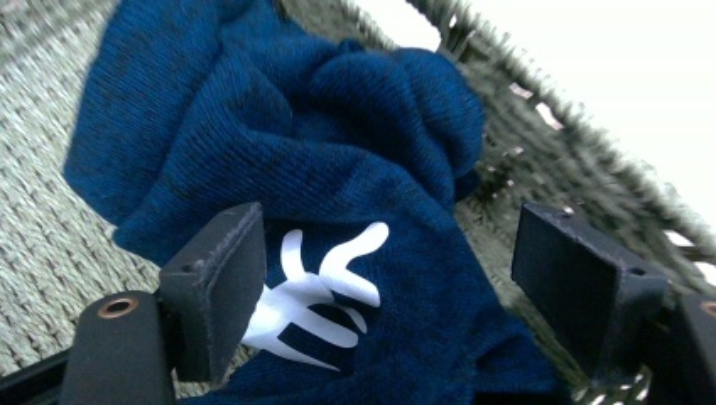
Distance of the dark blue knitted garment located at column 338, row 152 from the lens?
109 millimeters
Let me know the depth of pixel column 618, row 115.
217 millimeters
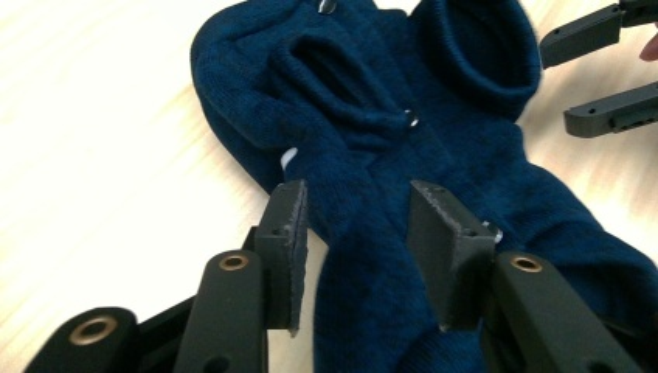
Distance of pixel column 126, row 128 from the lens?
236 millimeters
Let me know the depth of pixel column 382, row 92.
188 millimeters
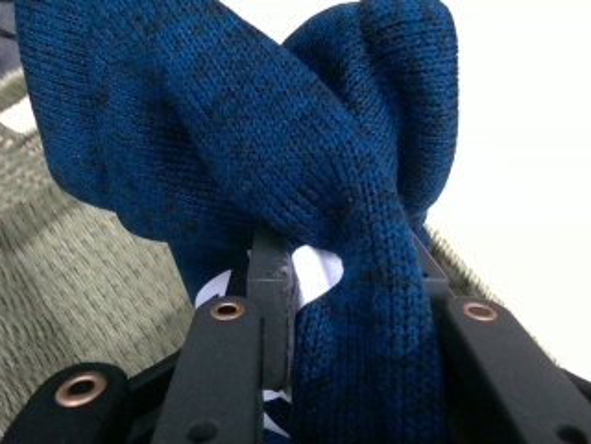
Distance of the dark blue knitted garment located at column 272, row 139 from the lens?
84 millimeters
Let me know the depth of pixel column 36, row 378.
270 millimeters
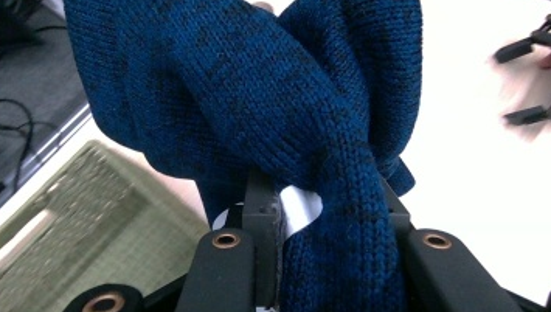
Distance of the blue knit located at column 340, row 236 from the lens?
72 millimeters
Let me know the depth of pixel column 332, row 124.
78 millimeters
